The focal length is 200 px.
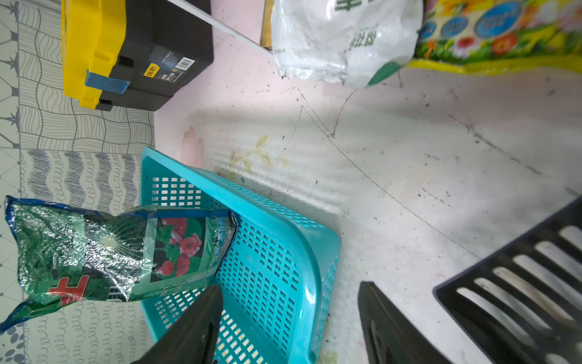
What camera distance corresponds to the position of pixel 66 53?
326 millimetres

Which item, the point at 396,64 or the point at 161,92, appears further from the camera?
the point at 161,92

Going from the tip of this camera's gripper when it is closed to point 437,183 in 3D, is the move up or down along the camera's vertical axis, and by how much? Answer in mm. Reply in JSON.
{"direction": "up", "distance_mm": 47}

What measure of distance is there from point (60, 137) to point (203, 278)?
0.534 meters

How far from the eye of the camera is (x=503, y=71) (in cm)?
8.9

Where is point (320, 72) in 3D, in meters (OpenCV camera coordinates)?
(0.024, -0.072, 0.149)

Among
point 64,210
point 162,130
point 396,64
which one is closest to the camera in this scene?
point 396,64

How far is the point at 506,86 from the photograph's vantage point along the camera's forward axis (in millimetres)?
132

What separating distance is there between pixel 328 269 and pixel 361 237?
50mm

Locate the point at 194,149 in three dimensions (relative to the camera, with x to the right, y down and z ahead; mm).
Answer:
(-201, -57, 436)

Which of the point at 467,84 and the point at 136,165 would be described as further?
the point at 136,165

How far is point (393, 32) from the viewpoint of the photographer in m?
0.113

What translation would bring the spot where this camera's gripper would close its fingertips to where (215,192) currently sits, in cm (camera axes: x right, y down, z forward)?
(-6.3, -3.9, 7.8)

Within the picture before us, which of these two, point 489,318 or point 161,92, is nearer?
point 489,318

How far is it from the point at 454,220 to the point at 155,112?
70.9cm

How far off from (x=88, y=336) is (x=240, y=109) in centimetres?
69.7

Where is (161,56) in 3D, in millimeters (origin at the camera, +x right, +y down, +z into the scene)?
(-209, -186, 334)

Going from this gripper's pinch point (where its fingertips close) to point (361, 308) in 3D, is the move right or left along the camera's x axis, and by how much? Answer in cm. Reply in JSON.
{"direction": "right", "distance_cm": 3.3}

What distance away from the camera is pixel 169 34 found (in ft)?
1.013

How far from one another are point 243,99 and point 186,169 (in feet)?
0.503

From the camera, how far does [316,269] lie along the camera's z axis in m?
0.110

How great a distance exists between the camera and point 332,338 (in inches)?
8.78

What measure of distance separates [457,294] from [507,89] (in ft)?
0.417

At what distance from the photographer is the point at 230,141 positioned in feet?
1.130

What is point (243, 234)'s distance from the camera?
0.318 meters

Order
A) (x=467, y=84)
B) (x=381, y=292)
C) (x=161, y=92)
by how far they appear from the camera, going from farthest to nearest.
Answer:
(x=161, y=92) > (x=467, y=84) > (x=381, y=292)

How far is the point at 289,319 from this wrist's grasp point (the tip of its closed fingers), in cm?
19.5
